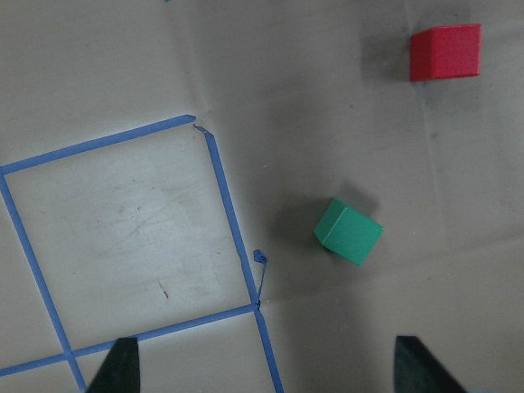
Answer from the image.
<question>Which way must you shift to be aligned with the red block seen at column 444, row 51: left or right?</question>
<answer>right</answer>
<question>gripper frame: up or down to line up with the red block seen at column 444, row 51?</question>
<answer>up</answer>
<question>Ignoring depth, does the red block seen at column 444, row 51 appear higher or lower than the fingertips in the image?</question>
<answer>higher</answer>
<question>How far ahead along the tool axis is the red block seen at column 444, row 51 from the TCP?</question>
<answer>27 centimeters</answer>
